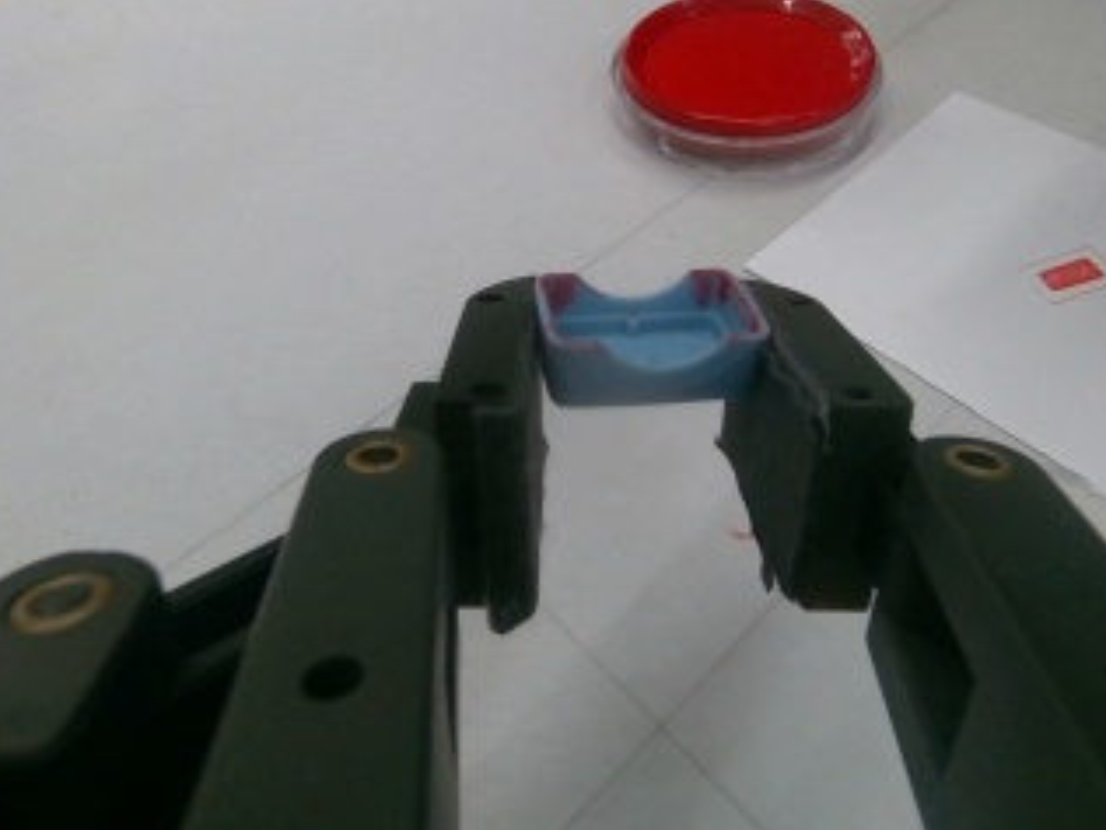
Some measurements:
Hey, how wide's the small blue plastic cap near x=649, y=334 (centimetres)? Format: JSON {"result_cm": 1.2}
How much length does the small blue plastic cap near x=649, y=334 have (centimetres)? Format: JSON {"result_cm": 2.3}
What depth does the camera see the paper sheet near x=1104, y=348 at (centimetres)? Format: JSON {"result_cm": 17.5}
the red dish near x=747, y=71 vs the small blue plastic cap near x=649, y=334, which is further away
Format: JSON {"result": "red dish"}
What is the distance between the red dish near x=747, y=71 and the small blue plastic cap near x=649, y=334, measured point to point (centimetres)? Format: JSON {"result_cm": 17.9}
